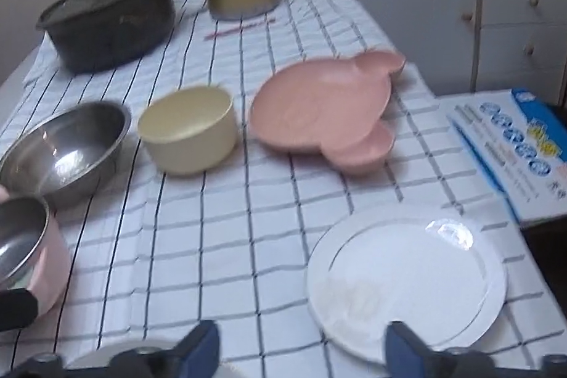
> Suppose the small plate at 421,266 gets flicked horizontally so it crosses the whole picture before leaving. Does it go left or right?
left
> Sliding the camera sideways to get the small plate at 421,266 out of the shot quickest, which way should it move, right or left?
left
> Would the cream bowl at 195,147 sit on the right once the photo is rotated through 180 degrees?
yes
